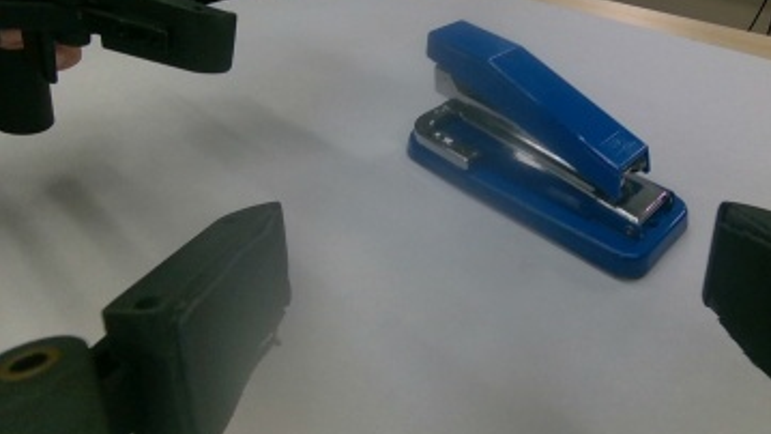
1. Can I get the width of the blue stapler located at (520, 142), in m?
Around 0.06 m across.
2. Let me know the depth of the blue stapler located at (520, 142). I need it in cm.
It's 20 cm away.
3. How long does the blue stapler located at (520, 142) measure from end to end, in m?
Around 0.13 m, longest side.
